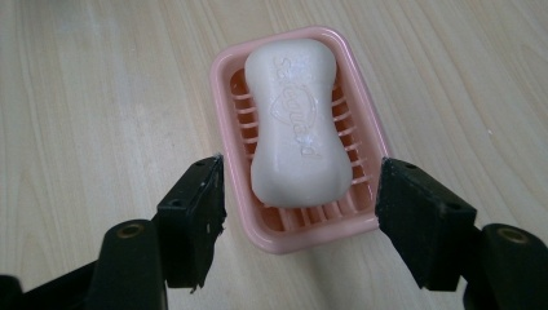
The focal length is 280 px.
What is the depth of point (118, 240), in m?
0.06
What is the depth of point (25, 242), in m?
0.18
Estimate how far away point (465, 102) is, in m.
0.19
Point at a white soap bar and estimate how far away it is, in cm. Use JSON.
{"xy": [301, 168], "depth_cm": 13.2}
